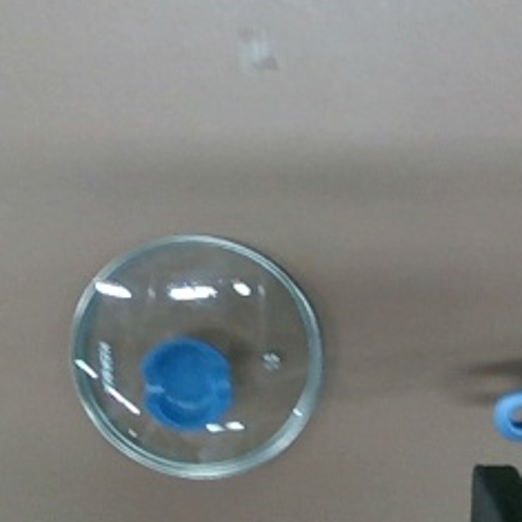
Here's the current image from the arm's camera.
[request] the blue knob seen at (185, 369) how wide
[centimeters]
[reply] 5.3 centimeters
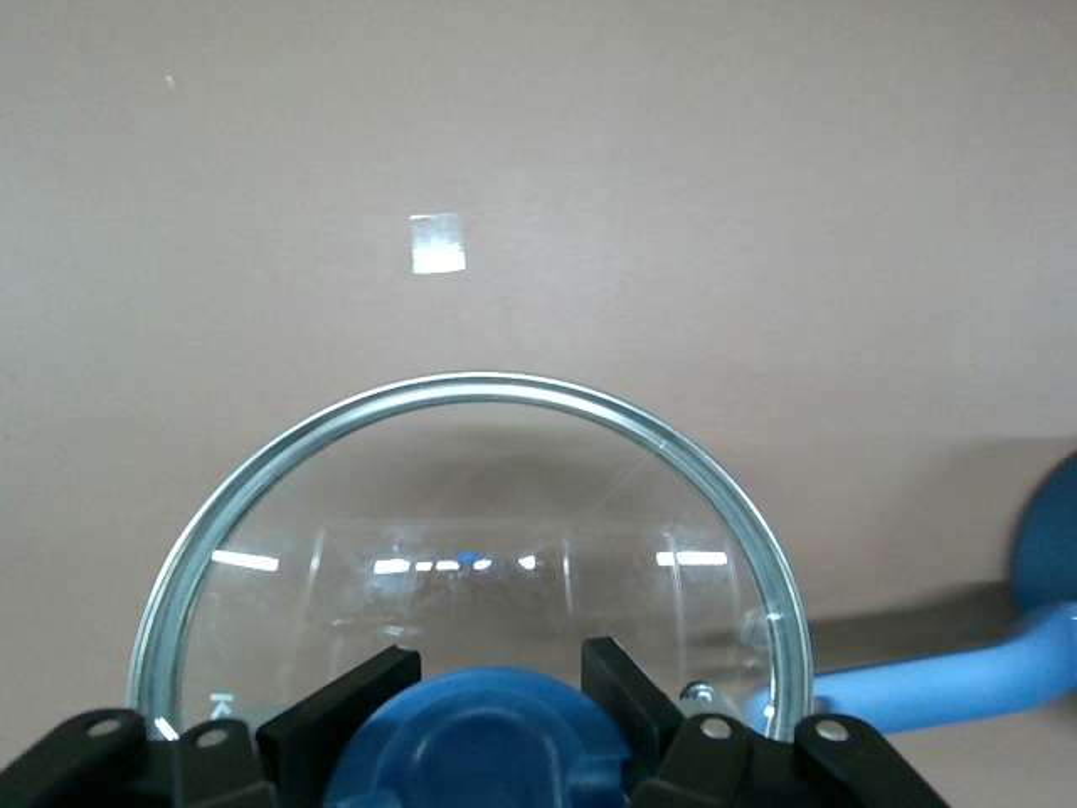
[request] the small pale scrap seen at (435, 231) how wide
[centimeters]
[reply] 2.5 centimeters
